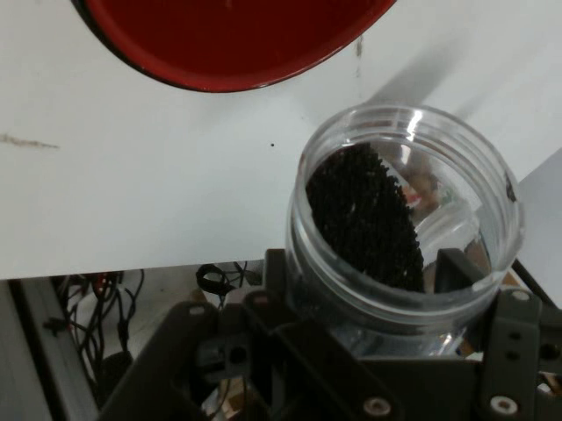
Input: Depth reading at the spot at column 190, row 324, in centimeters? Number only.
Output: 13.0
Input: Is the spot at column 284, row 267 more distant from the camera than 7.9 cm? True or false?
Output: True
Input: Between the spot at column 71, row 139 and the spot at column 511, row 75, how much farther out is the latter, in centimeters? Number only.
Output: 21.5
